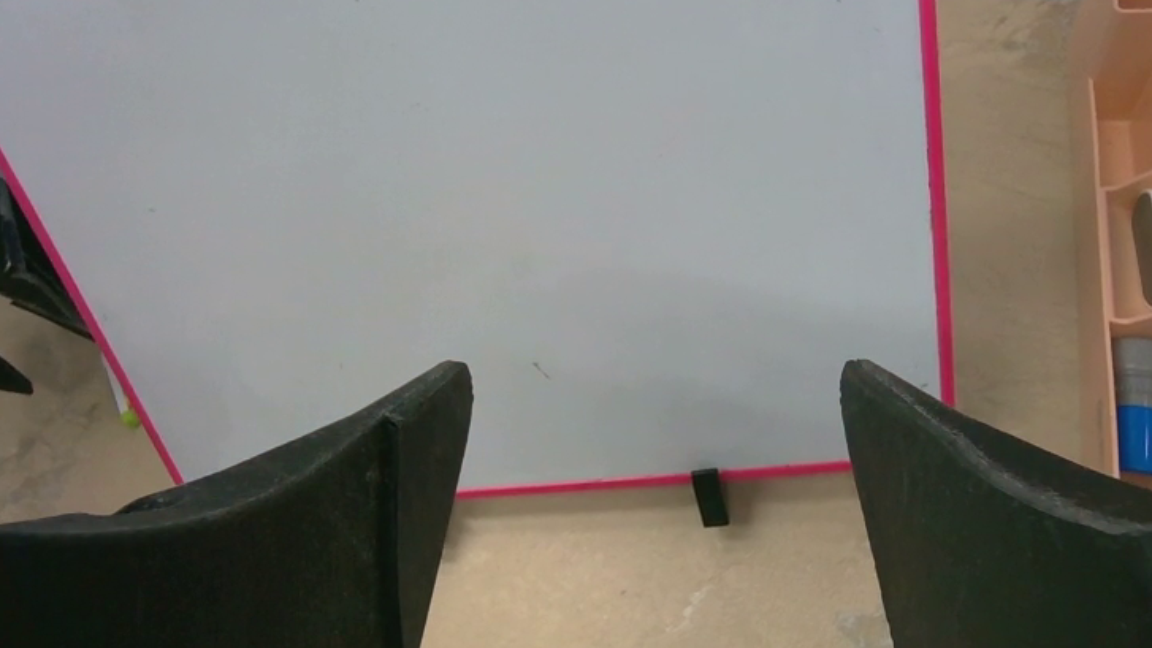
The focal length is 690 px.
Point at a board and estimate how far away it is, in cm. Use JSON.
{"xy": [530, 146], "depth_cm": 28.5}
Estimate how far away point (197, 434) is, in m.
0.37
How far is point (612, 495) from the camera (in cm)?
37.0
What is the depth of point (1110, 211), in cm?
35.3
